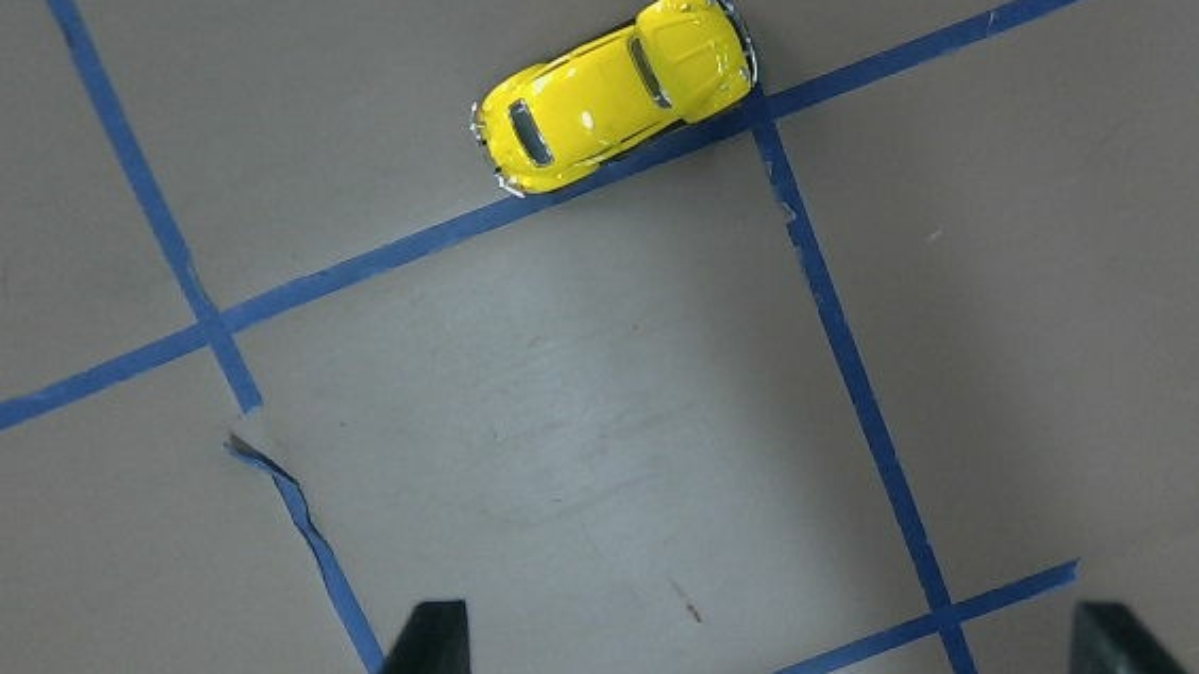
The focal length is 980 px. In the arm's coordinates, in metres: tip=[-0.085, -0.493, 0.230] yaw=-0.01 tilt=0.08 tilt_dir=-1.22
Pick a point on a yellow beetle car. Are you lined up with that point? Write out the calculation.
Yellow beetle car: pixel (672, 66)
Spot straight below the gripper: (700, 310)
Error right in the image: about -0.011 m
Error up in the image: about 0.094 m
Image right, in the arm's axes = (cos(yaw), sin(yaw)) = (cos(-0.01), sin(-0.01)) = (1.000, -0.010)
Image up, in the arm's axes = (-sin(yaw), cos(yaw)) = (0.010, 1.000)
Move = error right * image right + error up * image up = -0.011 * (1.000, -0.010) + 0.094 * (0.010, 1.000) = (-0.010, 0.094) m
Target = tip + move = (-0.085, -0.493) + (-0.010, 0.094) = (-0.095, -0.399) m
Distance to move = sqrt((-0.010)^2 + 0.094^2) = 0.095 m
Lined up (within 0.02 m)? 0.095 >= 0.02, so no
